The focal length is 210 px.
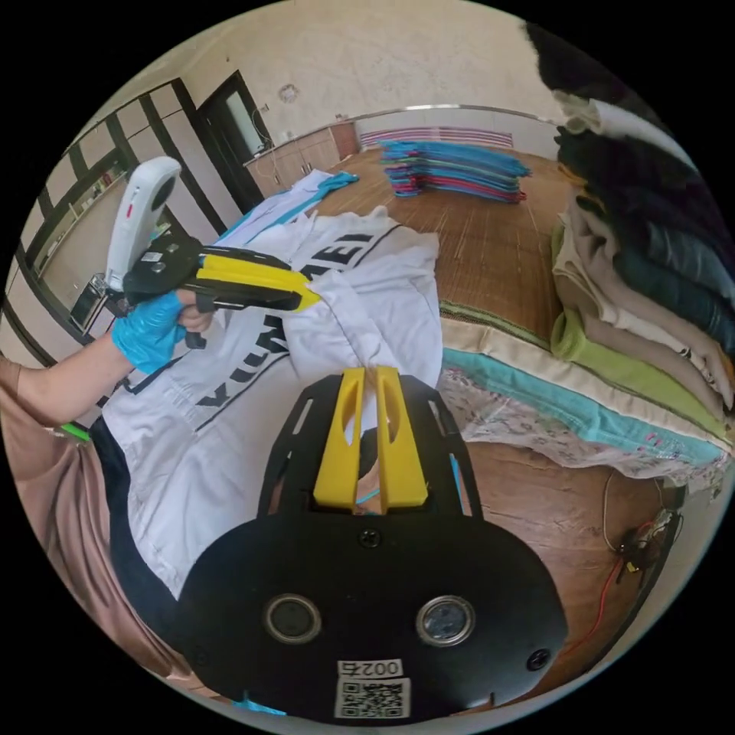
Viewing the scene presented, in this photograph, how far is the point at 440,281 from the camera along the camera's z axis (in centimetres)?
25.7

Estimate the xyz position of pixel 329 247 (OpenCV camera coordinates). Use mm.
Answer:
(-71, -214, 335)

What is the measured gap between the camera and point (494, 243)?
0.28 m

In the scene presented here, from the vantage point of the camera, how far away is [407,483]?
6.3cm

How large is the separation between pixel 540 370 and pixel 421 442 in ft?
0.65

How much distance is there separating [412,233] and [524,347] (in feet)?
0.79

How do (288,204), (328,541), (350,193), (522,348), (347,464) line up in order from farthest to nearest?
(288,204), (350,193), (522,348), (347,464), (328,541)

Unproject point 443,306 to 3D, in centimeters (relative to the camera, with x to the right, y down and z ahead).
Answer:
(8.6, -7.5, 23.6)

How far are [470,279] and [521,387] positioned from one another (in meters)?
0.15

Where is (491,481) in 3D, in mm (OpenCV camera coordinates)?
(393, 357, 572)

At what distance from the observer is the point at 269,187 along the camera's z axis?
5.419 ft

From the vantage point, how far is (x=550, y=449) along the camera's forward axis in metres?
0.32

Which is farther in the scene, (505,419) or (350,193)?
(350,193)

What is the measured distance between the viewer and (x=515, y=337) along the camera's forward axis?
0.20 metres

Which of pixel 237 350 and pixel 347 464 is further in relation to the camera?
pixel 237 350

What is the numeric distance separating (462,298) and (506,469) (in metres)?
0.62

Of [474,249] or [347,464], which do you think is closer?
[347,464]

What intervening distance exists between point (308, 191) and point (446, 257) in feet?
2.62

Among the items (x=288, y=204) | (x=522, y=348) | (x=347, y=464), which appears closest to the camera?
(x=347, y=464)

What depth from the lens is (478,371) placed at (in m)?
0.22

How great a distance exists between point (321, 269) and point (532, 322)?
0.965 feet

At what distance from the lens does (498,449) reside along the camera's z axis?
60.6 centimetres

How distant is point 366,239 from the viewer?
317mm
